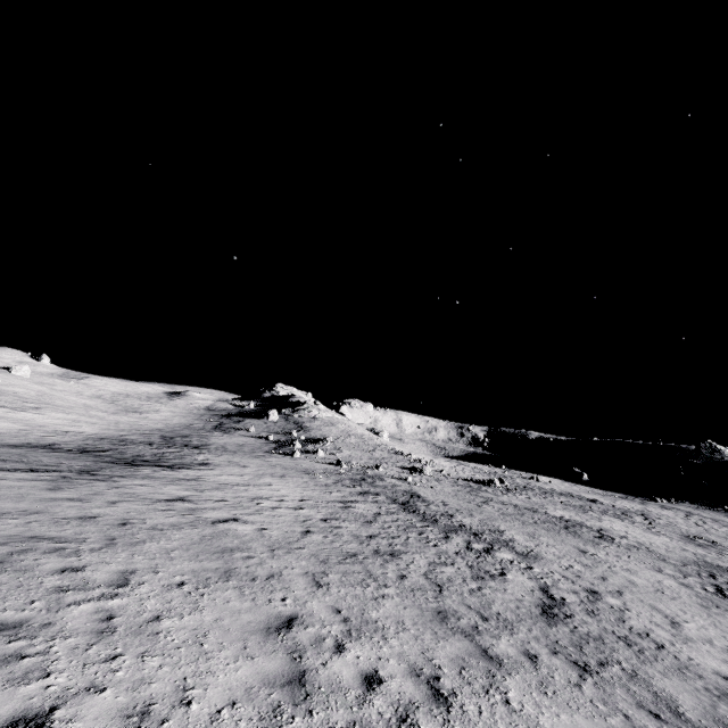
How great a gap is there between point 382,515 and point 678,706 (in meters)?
15.0

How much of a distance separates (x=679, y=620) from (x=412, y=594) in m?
9.85

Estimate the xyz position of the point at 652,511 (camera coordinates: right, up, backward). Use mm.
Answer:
(43397, -22169, -54781)

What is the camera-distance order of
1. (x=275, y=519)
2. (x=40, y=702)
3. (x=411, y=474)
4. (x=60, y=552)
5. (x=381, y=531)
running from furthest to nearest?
(x=411, y=474) > (x=381, y=531) > (x=275, y=519) > (x=60, y=552) > (x=40, y=702)

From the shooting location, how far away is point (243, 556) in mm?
9742

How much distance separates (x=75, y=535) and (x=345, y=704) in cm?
767

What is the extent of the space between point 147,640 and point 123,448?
36.0 meters

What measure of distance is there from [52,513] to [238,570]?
18.5 ft

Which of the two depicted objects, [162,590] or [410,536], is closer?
[162,590]

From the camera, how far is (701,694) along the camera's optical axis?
7438mm

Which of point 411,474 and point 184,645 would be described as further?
point 411,474

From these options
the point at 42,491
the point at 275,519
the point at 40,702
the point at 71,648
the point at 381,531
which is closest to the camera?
the point at 40,702

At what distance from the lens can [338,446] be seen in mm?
70188

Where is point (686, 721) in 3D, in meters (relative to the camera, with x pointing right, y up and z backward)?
(5.60, -6.21, -6.32)

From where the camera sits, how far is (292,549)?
37.0 ft

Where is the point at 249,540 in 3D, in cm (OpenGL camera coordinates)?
(-356, -551, -1134)

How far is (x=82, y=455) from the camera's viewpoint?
84.4 feet

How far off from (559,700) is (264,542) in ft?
27.6

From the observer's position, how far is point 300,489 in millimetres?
25500

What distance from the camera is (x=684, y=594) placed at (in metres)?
15.6

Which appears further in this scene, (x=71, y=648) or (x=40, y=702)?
(x=71, y=648)

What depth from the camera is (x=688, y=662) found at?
8922 millimetres

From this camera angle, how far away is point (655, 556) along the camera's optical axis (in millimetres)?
23125
